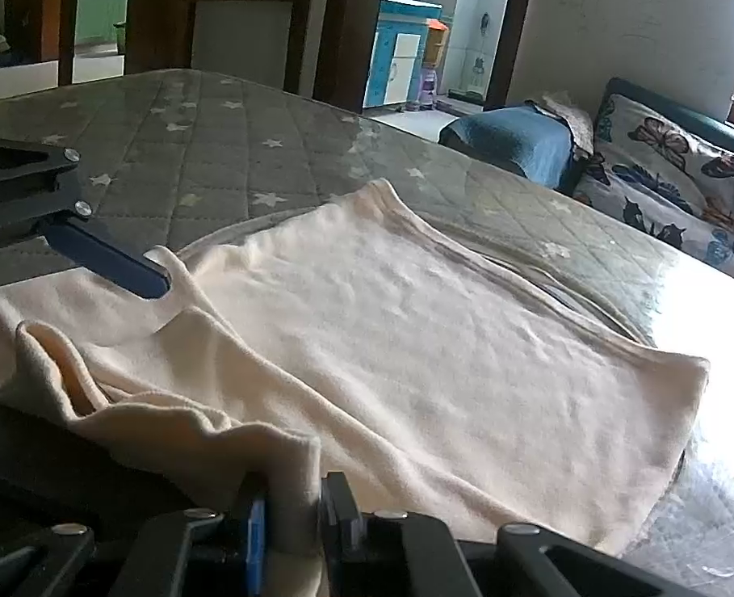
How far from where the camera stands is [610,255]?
0.487 m

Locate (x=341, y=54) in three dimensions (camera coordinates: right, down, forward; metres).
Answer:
(-0.091, -1.066, 2.468)

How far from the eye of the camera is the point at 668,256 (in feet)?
1.740

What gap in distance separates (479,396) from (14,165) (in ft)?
0.789

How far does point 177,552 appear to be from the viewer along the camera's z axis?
0.263 ft

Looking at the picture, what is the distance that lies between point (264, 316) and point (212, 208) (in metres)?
0.132

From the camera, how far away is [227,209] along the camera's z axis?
0.411 metres

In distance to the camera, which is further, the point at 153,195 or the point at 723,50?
the point at 723,50

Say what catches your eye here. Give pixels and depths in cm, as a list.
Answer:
- mattress (212, 138): 54.2 cm
- cream garment (414, 332): 32.9 cm

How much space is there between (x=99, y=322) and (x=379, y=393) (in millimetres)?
135

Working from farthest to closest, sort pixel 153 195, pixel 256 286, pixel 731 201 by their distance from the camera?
pixel 731 201, pixel 153 195, pixel 256 286

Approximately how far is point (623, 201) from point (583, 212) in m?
1.091

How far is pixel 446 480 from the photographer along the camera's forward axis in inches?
8.73

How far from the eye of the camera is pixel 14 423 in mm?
207

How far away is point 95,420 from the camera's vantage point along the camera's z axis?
6.52 inches

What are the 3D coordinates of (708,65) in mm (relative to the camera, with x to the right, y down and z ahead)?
(1132, -766, 1621)

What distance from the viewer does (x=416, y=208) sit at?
47.4cm
